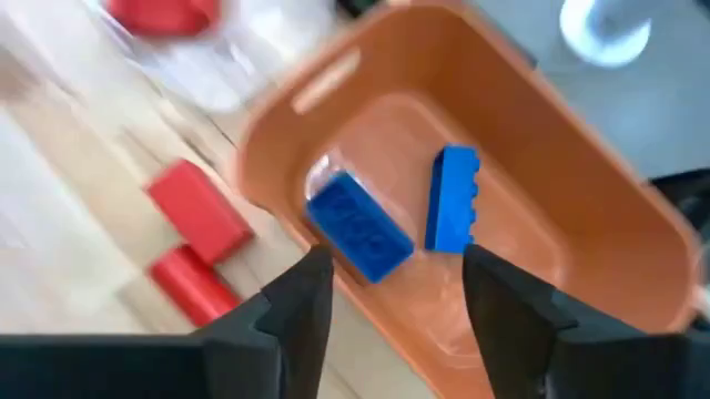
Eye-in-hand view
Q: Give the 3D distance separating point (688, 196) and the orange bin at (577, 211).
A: 81 mm.
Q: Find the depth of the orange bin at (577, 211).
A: 216 mm.
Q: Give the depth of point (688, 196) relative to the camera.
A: 228 mm.
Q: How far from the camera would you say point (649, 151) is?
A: 264 mm.
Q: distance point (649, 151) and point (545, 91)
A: 146 mm.
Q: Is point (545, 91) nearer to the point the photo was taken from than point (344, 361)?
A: Yes.
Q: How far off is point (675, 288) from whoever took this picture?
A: 174 mm.
